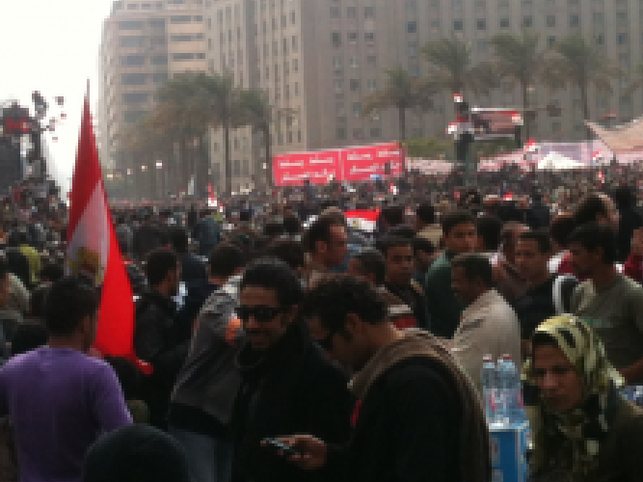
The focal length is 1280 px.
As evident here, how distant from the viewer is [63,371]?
480 cm

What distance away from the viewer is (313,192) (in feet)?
172

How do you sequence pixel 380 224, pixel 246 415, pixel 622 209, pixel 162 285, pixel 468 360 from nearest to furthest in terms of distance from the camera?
pixel 246 415 → pixel 468 360 → pixel 162 285 → pixel 622 209 → pixel 380 224

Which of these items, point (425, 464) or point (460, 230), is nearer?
point (425, 464)

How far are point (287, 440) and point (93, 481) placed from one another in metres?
1.17

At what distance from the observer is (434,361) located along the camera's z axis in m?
3.90

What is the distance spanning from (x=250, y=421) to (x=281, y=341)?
325mm

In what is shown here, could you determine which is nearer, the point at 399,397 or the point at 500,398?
the point at 399,397

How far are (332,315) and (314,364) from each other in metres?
0.50

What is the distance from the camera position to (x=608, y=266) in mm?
6464

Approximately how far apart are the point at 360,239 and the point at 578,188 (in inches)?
1044

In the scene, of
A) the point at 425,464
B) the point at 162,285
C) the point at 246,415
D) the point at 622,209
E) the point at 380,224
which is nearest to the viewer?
the point at 425,464

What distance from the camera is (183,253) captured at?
423 inches

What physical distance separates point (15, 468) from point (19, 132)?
44.5 metres

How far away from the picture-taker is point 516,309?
718 centimetres

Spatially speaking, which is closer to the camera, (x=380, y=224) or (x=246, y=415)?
(x=246, y=415)

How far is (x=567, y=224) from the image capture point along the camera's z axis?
29.4 ft

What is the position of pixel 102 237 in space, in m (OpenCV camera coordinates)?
(-1.04, -0.02, 6.05)

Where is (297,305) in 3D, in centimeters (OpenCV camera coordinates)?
(-9, 24, 483)

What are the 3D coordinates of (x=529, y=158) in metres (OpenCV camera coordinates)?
(9.28, -3.68, 57.28)

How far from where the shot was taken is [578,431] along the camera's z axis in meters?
3.96

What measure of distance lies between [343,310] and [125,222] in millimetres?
22997

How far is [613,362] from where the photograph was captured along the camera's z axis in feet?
20.6
